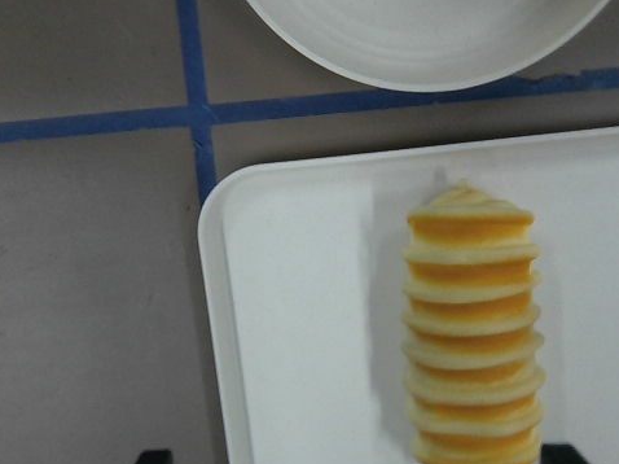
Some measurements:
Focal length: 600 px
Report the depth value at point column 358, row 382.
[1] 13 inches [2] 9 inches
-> [1] 13 inches
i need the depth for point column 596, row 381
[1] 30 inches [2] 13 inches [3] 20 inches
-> [2] 13 inches
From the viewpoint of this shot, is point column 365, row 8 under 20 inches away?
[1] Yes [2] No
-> [1] Yes
